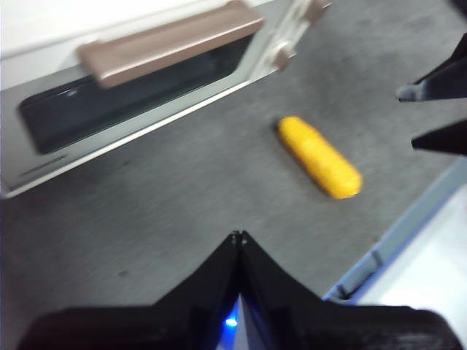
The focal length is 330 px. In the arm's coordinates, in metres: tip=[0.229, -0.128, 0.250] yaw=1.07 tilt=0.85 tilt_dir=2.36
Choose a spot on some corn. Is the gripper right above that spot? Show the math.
Corn: at (326, 165)
Going straight down, the gripper lands at: (167, 305)
Offset right in the picture ≈ 0.184 m
Offset up in the picture ≈ 0.170 m
Picture right, in the arm's axes = (cos(yaw), sin(yaw)) = (cos(1.07), sin(1.07)) = (0.480, 0.877)
Picture up, in the arm's axes = (-sin(yaw), cos(yaw)) = (-0.877, 0.480)
Move = offset right × picture right + offset up × picture up = 0.184 × (0.480, 0.877) + 0.170 × (-0.877, 0.480) = (-0.061, 0.243) m
New position = tip + move = (0.229, -0.128) + (-0.061, 0.243) = (0.168, 0.115) m
Distance to move = √((-0.061)² + 0.243²) = 0.251 m
Lined up (within 0.02 m)? 0.251 ≥ 0.02, so no
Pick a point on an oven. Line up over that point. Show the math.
Oven: at (98, 73)
Going straight down, the gripper lands at: (167, 305)
Offset right in the picture ≈ -0.071 m
Offset up in the picture ≈ 0.108 m
Picture right, in the arm's axes = (cos(yaw), sin(yaw)) = (cos(1.07), sin(1.07)) = (0.480, 0.877)
Picture up, in the arm's axes = (-sin(yaw), cos(yaw)) = (-0.877, 0.480)
Move = offset right × picture right + offset up × picture up = -0.071 × (0.480, 0.877) + 0.108 × (-0.877, 0.480) = (-0.129, -0.010) m
New position = tip + move = (0.229, -0.128) + (-0.129, -0.010) = (0.100, -0.138) m
Distance to move = √((-0.129)² + (-0.010)²) = 0.129 m
Lined up before the move (within 0.02 m)? 0.129 ≥ 0.02, so no
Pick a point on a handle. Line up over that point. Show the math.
Handle: at (122, 60)
Going straight down, the gripper lands at: (167, 305)
Offset right in the picture ≈ -0.059 m
Offset up in the picture ≈ 0.120 m
Picture right, in the arm's axes = (cos(yaw), sin(yaw)) = (cos(1.07), sin(1.07)) = (0.480, 0.877)
Picture up, in the arm's axes = (-sin(yaw), cos(yaw)) = (-0.877, 0.480)
Move = offset right × picture right + offset up × picture up = -0.059 × (0.480, 0.877) + 0.120 × (-0.877, 0.480) = (-0.134, 0.006) m
New position = tip + move = (0.229, -0.128) + (-0.134, 0.006) = (0.095, -0.122) m
Distance to move = √((-0.134)² + 0.006²) = 0.134 m
Lined up before the move (within 0.02 m)? 0.134 ≥ 0.02, so no
